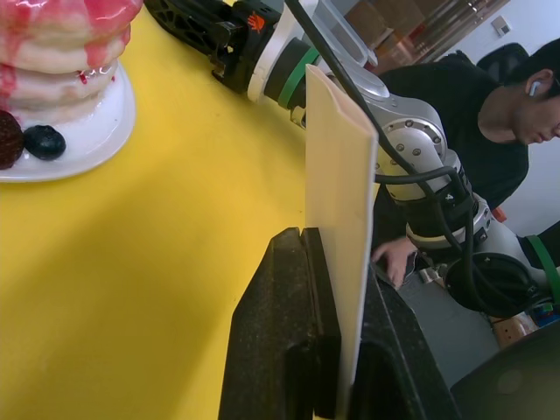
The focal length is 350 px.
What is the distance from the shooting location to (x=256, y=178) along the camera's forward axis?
242 mm

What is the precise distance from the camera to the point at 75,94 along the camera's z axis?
0.126 m

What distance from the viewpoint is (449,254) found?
0.959 ft

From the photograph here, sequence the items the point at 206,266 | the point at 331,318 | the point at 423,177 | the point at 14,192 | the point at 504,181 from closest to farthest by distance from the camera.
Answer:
1. the point at 331,318
2. the point at 14,192
3. the point at 206,266
4. the point at 423,177
5. the point at 504,181

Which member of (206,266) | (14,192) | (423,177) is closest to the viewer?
(14,192)

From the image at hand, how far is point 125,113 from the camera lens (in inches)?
5.79

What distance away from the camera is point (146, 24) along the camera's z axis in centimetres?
24.4

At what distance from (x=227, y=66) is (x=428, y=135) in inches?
5.96

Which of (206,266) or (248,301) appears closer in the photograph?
(248,301)

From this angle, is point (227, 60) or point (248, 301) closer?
point (248, 301)

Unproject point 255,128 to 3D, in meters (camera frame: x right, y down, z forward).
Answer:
(-0.018, -0.063, 0.273)

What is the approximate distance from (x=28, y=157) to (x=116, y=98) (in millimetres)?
46

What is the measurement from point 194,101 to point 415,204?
0.596ft

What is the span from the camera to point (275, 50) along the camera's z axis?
239mm

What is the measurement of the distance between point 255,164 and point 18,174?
153 mm

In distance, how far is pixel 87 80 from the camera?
12.8cm

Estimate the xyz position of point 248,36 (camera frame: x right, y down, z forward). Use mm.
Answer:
(-21, -120, 243)

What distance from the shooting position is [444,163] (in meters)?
0.250

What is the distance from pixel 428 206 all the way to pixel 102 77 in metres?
0.232

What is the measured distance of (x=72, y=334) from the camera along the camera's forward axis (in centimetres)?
12.2

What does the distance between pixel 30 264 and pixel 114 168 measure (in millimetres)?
58

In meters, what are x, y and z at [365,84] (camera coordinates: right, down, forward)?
(0.060, -0.085, 0.238)

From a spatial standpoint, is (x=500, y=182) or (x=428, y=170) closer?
(x=428, y=170)
